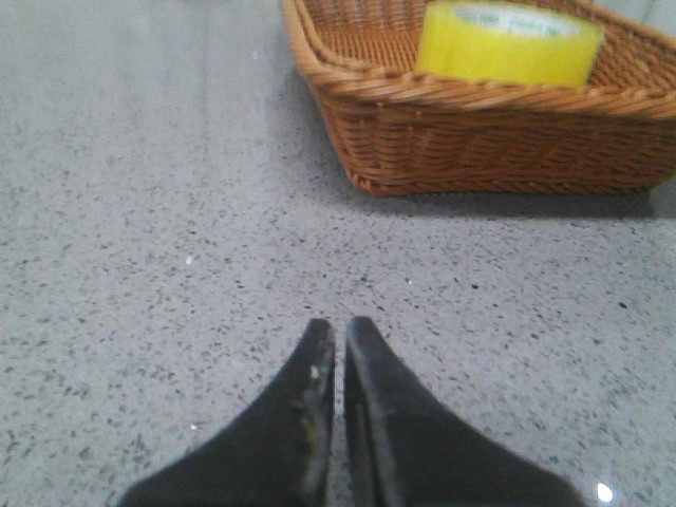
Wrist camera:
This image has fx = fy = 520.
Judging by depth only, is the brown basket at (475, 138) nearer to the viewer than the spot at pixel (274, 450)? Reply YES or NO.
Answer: NO.
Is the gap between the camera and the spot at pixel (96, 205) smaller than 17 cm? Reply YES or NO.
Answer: NO.
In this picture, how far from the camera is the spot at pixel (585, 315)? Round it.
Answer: From the viewpoint of this photo, the spot at pixel (585, 315) is 20 cm away.
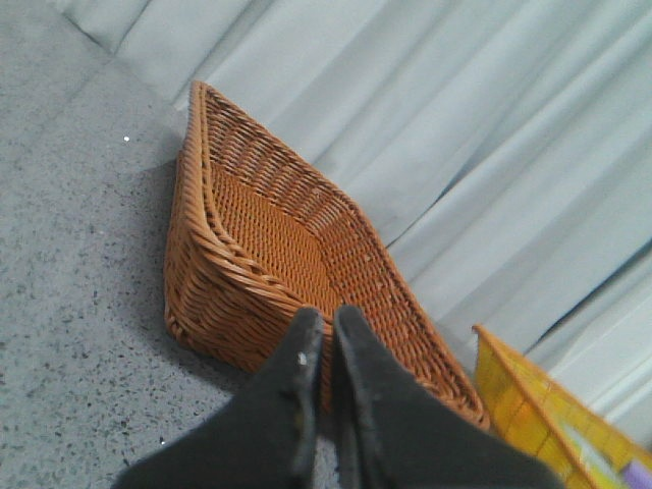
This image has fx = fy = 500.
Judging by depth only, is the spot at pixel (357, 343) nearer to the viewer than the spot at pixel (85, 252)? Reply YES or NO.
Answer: YES.
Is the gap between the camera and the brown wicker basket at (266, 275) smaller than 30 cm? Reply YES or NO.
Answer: YES.
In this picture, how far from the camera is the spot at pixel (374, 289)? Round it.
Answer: From the viewpoint of this photo, the spot at pixel (374, 289) is 46 cm away.
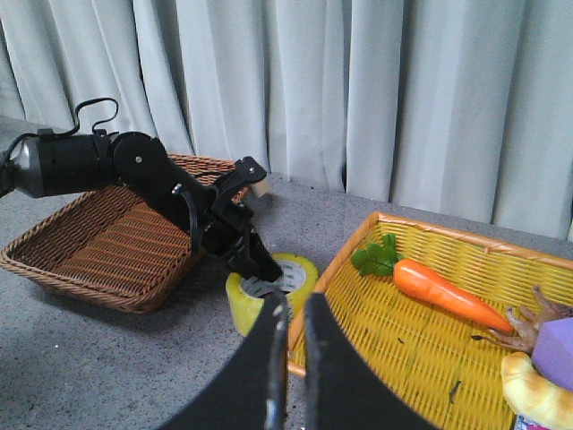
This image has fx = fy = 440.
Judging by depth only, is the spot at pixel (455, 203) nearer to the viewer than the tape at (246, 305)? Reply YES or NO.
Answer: NO.
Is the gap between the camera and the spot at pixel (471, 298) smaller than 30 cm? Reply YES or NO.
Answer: NO.
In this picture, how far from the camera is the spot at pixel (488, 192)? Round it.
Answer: From the viewpoint of this photo, the spot at pixel (488, 192) is 67 cm away.
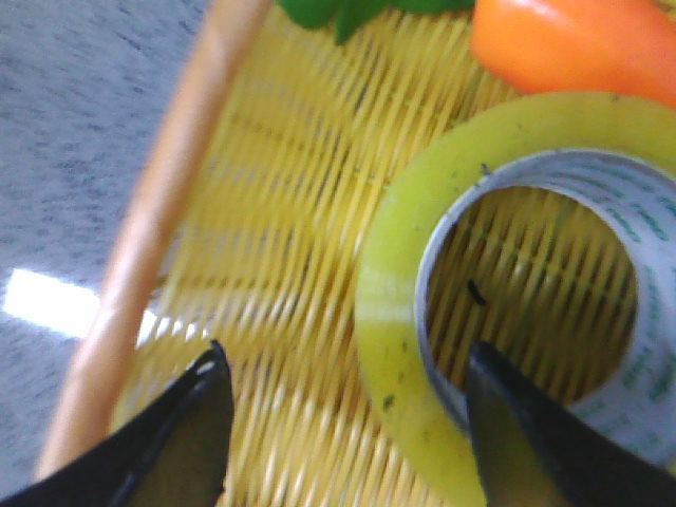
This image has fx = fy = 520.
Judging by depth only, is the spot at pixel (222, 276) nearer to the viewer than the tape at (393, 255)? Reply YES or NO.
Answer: NO.
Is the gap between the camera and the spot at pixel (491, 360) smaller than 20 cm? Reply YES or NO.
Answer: YES.
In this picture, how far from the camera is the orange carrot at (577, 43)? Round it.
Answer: From the viewpoint of this photo, the orange carrot at (577, 43) is 15 cm away.
